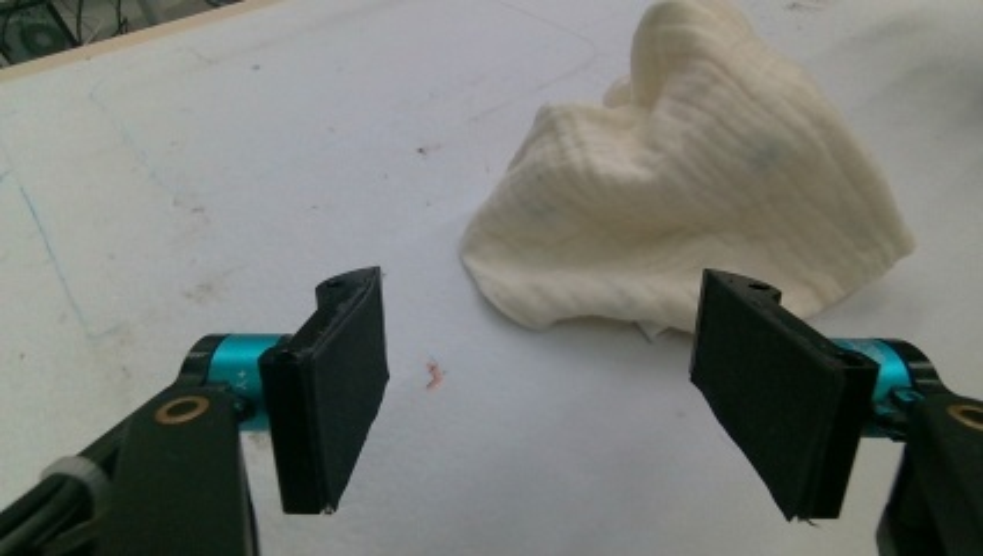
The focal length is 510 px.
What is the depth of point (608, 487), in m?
0.158
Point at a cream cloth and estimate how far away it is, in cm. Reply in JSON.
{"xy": [710, 172], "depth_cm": 17.6}
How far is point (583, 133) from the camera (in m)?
0.186
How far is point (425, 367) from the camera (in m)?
0.186
